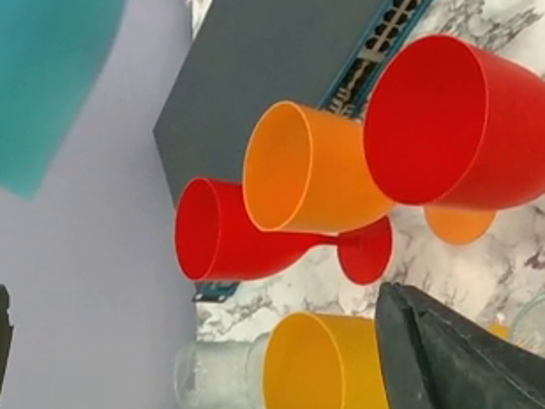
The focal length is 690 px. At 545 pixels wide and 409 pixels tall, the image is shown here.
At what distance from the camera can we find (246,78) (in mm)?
760

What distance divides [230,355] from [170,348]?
29.5 cm

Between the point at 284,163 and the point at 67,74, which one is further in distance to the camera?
the point at 284,163

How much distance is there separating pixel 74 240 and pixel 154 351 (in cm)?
18.2

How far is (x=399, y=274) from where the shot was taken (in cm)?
58.8

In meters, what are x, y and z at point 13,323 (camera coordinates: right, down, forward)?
(-0.319, 0.146, 0.827)

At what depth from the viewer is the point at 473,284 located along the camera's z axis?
51.8 cm

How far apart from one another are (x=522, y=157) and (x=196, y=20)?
771 millimetres

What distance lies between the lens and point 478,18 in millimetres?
541

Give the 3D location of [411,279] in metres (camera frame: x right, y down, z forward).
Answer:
(0.113, 0.061, 0.575)

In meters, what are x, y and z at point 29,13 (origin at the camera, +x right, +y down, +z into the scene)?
(-0.060, -0.047, 0.167)

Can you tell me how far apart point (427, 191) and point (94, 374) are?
626 mm

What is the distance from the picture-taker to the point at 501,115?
0.313m

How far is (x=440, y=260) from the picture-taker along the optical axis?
21.66 inches

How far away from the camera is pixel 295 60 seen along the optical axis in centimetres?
67.8

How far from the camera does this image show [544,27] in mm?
490

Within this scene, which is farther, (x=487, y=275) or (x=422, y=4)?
(x=422, y=4)

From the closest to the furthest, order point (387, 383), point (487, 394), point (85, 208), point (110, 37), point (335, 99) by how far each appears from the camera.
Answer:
point (487, 394) < point (387, 383) < point (110, 37) < point (335, 99) < point (85, 208)

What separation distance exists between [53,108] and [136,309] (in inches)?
30.16

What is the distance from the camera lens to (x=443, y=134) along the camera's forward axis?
38.7 cm

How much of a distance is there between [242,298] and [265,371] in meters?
0.371

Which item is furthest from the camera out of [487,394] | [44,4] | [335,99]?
[335,99]

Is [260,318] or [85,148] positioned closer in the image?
[260,318]
